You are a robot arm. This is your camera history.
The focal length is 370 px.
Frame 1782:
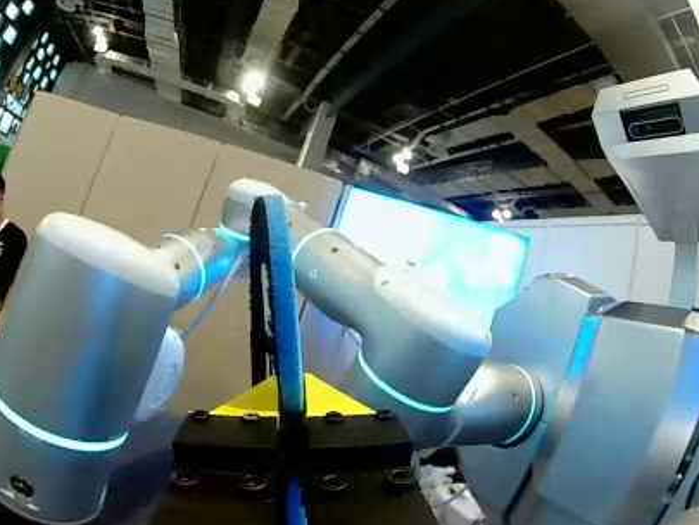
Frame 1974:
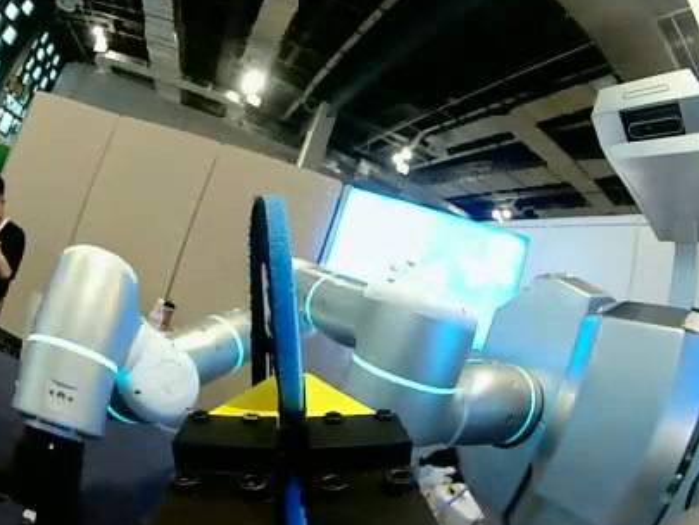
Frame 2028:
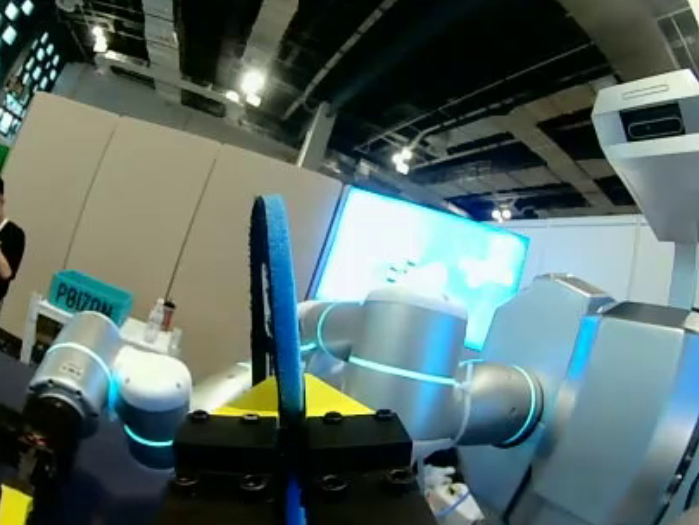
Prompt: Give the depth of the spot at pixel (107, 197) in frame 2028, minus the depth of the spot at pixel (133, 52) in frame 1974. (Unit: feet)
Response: -12.4

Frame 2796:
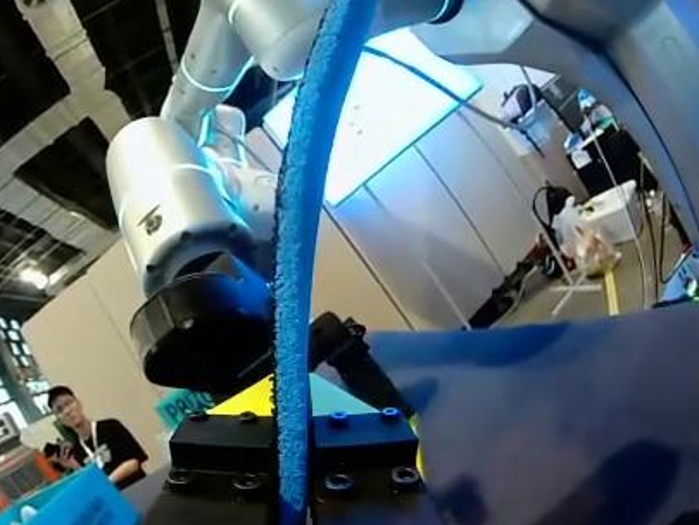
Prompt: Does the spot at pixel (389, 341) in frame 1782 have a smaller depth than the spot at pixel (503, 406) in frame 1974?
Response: yes

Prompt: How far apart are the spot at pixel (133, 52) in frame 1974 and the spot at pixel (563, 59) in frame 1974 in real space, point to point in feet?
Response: 26.1

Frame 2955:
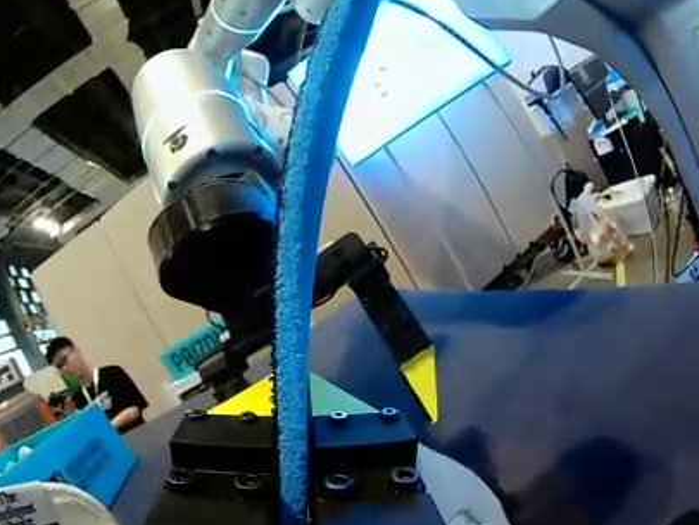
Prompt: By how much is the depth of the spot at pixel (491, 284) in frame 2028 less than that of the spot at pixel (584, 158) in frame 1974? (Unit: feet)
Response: 12.6

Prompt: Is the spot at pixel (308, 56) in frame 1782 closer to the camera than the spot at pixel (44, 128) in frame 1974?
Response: no

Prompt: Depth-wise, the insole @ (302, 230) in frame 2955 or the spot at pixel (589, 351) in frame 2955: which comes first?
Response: insole @ (302, 230) in frame 2955

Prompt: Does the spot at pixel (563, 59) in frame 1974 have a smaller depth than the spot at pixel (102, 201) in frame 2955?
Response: yes

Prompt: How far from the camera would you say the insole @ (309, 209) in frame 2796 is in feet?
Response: 0.2

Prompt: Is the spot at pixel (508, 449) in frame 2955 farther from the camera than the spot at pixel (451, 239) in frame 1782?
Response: no

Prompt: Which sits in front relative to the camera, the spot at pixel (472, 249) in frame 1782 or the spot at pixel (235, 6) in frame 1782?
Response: spot at pixel (472, 249) in frame 1782

